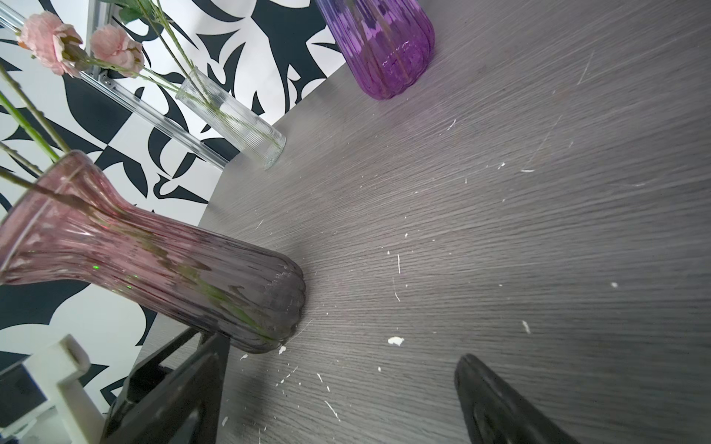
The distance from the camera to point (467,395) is 0.083 metres.
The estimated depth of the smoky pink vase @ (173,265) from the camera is 0.203 metres.
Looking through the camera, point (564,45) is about 0.195 metres away.
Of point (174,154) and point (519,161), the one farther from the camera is point (174,154).
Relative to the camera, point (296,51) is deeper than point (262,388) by 0.303 metres.
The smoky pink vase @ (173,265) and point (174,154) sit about 0.796 metres from each other.
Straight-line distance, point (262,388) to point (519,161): 0.301 metres.
